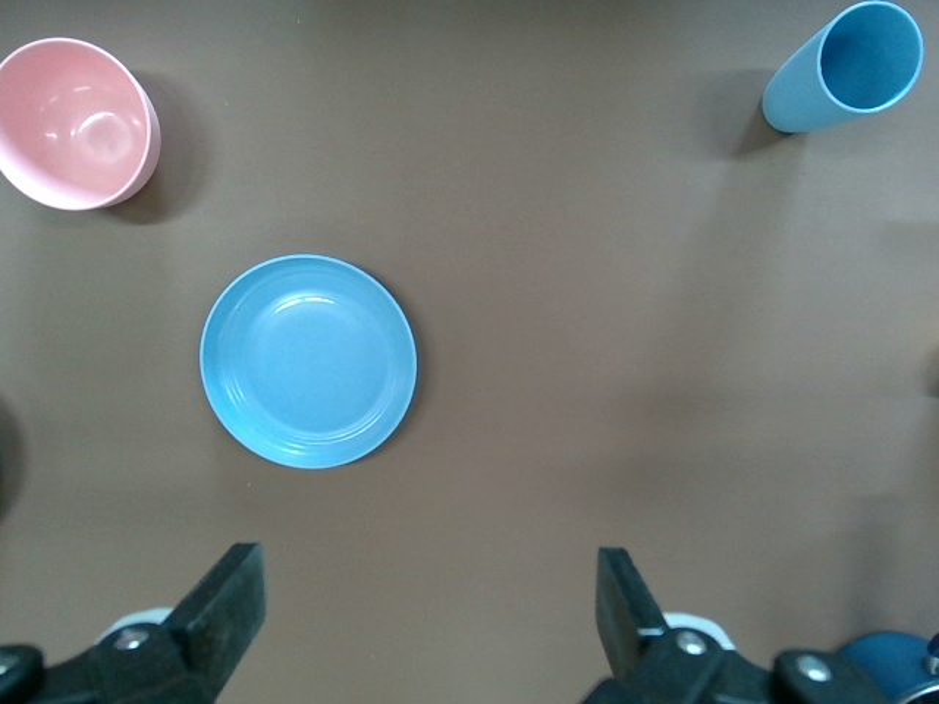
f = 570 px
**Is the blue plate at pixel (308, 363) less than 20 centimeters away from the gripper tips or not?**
no

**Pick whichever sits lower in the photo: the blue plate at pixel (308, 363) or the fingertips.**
the fingertips

